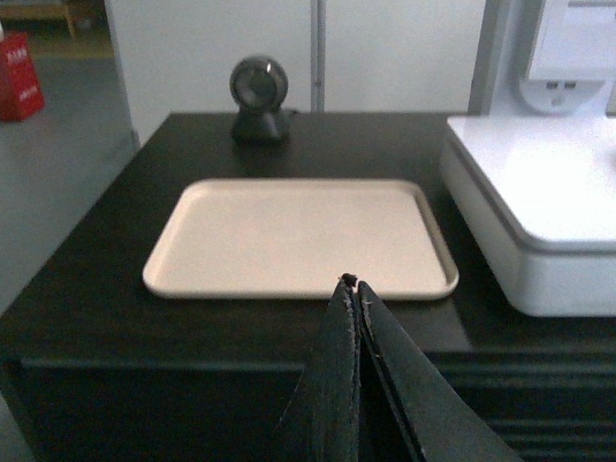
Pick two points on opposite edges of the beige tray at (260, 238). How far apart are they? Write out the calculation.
Physical span ≈ 30.2 cm
Endpoints: (160, 238), (442, 239)
Apparent span = √((442 - 160)² + (239 - 238)²) = 282 px
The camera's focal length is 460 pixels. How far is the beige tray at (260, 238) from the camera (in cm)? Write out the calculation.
Depth = focal length × physical span / apparent span = 460 × 30.2 / 282 = 49.3 cm
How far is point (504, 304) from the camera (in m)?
0.412
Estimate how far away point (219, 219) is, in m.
0.549
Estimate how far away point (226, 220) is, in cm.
54.7
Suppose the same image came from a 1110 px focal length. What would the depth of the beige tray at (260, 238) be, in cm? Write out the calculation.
Depth = focal length × physical span / apparent span = 1110 × 30.2 / 282 = 118.9 cm
